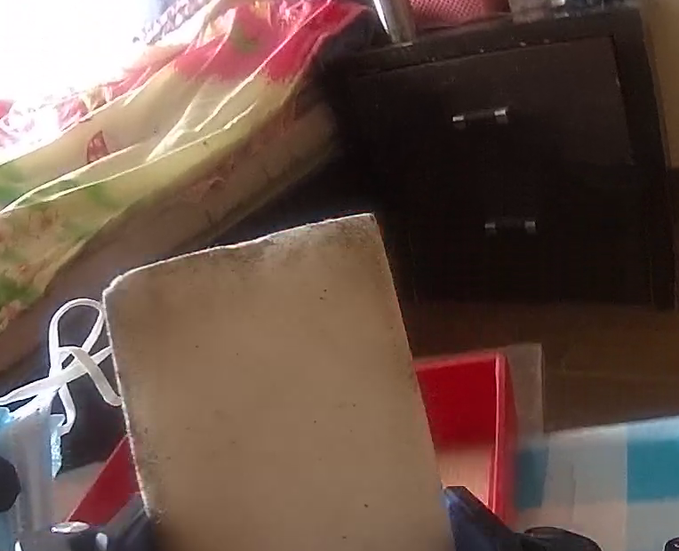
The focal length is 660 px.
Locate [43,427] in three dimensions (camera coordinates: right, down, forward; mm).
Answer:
(-96, 48, 195)

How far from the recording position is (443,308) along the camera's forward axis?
4.009 ft

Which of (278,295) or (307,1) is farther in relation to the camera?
(307,1)

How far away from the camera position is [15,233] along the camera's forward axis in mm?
714

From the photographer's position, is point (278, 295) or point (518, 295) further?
point (518, 295)

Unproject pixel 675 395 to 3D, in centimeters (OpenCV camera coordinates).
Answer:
(46.4, 15.5, 82.0)

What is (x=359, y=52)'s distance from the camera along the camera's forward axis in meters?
1.088

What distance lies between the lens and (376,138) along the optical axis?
3.730 feet

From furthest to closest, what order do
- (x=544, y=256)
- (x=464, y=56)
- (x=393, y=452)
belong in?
(x=544, y=256)
(x=464, y=56)
(x=393, y=452)

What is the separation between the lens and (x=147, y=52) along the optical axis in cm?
134.5

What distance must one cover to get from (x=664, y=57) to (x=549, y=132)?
436mm

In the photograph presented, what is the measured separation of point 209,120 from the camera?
3.159 ft

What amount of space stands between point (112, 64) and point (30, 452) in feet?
4.546

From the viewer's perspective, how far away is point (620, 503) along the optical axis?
14.37 inches

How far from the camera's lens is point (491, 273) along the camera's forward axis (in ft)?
3.808

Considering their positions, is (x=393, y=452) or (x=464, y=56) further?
(x=464, y=56)

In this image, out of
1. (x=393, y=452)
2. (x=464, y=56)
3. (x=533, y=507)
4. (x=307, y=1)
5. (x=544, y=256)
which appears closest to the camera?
(x=393, y=452)

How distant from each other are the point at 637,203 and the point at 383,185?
447 mm

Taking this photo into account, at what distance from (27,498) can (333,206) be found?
38.95 inches

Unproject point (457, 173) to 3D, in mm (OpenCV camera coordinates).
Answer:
(196, -171, 1089)

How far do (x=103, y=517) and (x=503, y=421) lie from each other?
27.8 cm

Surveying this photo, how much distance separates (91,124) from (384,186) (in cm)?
51.8

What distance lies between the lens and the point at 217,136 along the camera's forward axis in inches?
36.33
